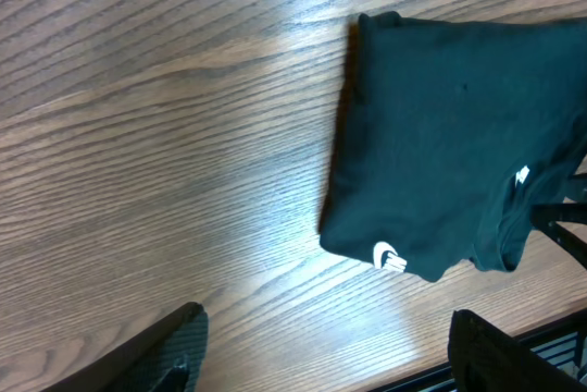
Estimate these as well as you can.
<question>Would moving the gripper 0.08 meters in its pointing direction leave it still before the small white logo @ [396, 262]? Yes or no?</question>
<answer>yes</answer>
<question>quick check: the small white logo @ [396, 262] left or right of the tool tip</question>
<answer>right</answer>
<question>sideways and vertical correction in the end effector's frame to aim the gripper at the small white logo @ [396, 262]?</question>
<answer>right by 0.049 meters, down by 0.088 meters</answer>
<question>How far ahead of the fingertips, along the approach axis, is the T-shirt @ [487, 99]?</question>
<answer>0.153 meters</answer>
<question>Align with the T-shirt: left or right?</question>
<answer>right</answer>
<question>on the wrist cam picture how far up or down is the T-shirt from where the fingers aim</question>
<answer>up by 0.030 meters</answer>
